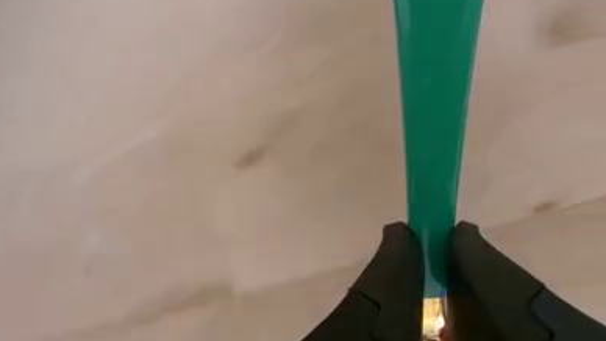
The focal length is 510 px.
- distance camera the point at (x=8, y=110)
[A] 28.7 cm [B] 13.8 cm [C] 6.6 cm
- B
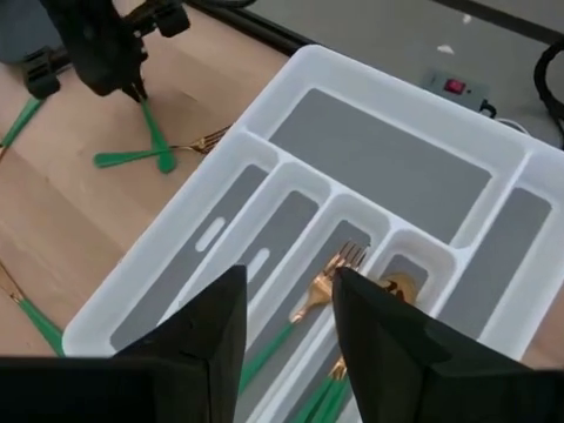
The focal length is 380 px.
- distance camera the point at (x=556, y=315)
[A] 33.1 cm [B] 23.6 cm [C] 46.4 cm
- A
